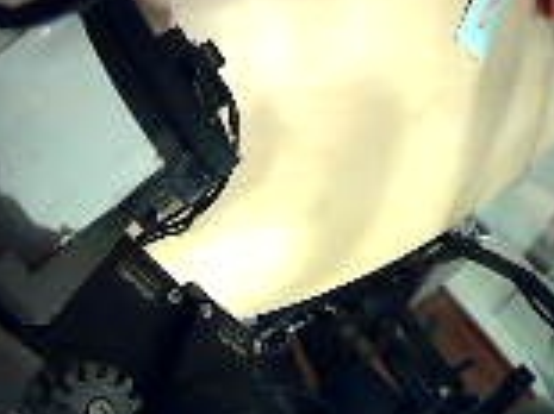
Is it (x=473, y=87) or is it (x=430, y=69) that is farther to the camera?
(x=473, y=87)

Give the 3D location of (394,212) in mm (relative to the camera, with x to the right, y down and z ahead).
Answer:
(82, 8, 190)

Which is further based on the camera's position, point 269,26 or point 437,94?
point 437,94

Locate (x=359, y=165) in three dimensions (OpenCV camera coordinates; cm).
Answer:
(4.2, -1.9, 13.9)

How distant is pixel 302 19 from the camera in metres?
0.075

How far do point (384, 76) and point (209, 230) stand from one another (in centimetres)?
10.7

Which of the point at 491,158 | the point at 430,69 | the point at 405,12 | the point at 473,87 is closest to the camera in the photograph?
the point at 405,12

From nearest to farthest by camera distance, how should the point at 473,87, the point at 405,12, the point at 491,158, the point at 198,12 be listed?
the point at 198,12 → the point at 405,12 → the point at 473,87 → the point at 491,158

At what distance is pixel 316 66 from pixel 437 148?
0.117 m

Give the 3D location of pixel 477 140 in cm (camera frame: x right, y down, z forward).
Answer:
(15.7, -3.7, 18.4)

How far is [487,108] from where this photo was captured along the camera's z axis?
6.44 inches

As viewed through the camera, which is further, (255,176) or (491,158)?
(491,158)

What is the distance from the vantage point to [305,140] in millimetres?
113

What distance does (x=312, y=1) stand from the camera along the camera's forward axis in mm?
72

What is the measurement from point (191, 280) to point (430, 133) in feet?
0.528

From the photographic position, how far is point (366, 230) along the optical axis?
189mm

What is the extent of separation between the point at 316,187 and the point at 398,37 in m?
0.080

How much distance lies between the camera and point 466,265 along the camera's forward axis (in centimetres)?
144.6

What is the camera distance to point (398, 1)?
0.269 feet

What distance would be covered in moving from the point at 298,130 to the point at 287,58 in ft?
0.103

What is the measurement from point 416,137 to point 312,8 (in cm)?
10.1

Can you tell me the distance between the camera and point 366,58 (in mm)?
96

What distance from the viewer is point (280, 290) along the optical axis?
20.4 centimetres
